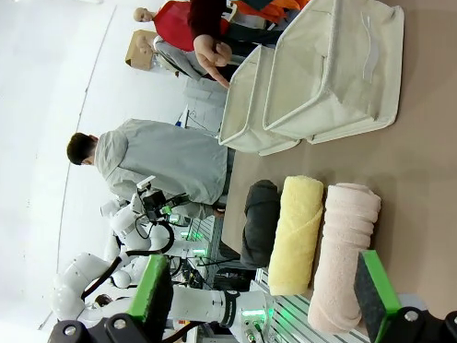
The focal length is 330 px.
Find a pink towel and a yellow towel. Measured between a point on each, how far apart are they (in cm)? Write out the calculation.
Pink towel: pixel (352, 206), depth ≈ 44.8 cm
Yellow towel: pixel (297, 236), depth ≈ 58.7 cm
Gap in the image plane ≈ 9.4 cm
Depth gap = 58.7 - 44.8 = 13.9 cm
Straight-line distance = sqrt(gap in the image plane^2 + depth gap^2) = sqrt(9.4^2 + 13.9^2) = 16.8 cm
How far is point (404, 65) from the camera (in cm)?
47.5
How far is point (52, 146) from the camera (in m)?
4.15
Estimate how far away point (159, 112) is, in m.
4.84
